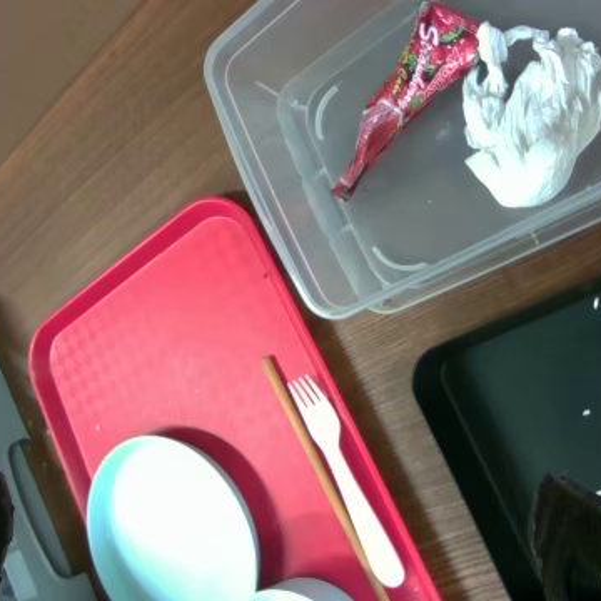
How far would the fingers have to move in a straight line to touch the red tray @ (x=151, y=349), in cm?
40.6 centimeters

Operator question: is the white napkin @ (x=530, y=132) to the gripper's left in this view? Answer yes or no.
No

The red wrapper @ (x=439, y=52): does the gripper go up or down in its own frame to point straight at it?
Up

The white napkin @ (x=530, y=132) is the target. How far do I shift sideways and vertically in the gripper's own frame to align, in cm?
Right: 14.2 centimeters / up: 3.1 centimeters

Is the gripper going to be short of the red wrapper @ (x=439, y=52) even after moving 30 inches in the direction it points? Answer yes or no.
No

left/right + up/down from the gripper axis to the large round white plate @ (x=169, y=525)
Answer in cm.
Left: 9.1 centimeters / down: 30.9 centimeters

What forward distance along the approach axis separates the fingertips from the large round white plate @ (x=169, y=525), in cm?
27.9 centimeters

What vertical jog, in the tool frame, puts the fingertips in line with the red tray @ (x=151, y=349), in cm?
Down: 17.2 centimeters

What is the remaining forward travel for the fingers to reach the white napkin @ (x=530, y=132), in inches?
9.4 inches

